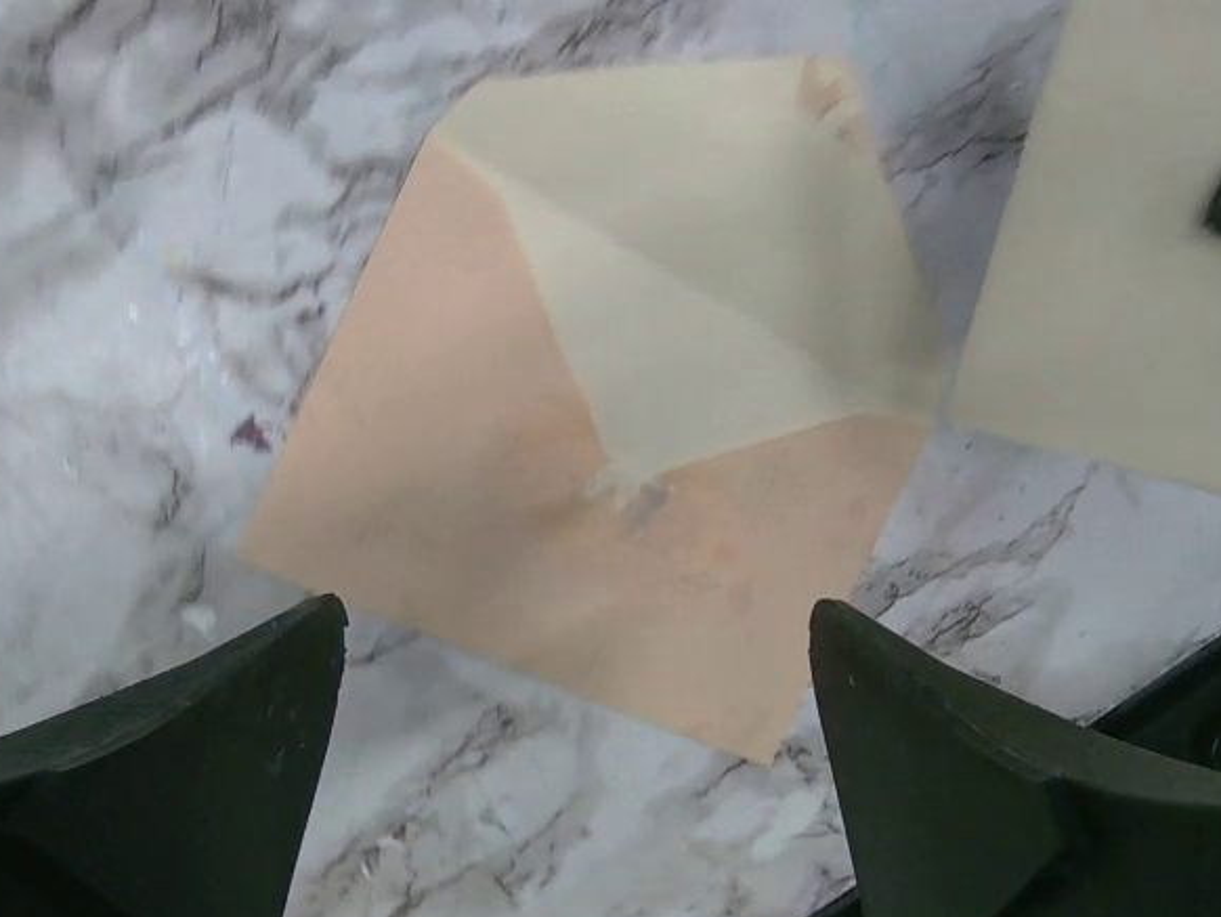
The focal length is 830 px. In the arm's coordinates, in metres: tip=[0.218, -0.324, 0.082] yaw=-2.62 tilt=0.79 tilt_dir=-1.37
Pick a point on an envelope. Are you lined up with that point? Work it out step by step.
Envelope: at (622, 399)
Going straight down, the gripper lands at: (507, 550)
Error right in the image: about 0.030 m
Error up in the image: about 0.039 m
Image right, in the arm's axes = (cos(yaw), sin(yaw)) = (cos(-2.62), sin(-2.62)) = (-0.867, -0.498)
Image up, in the arm's axes = (-sin(yaw), cos(yaw)) = (0.498, -0.867)
Move = error right * image right + error up * image up = 0.030 * (-0.867, -0.498) + 0.039 * (0.498, -0.867) = (-0.007, -0.049) m
Goal = tip + move = (0.218, -0.324) + (-0.007, -0.049) = (0.211, -0.373) m
Distance to move = sqrt((-0.007)^2 + (-0.049)^2) = 0.049 m
Lined up (within 0.02 m)? 0.049 >= 0.02, so no
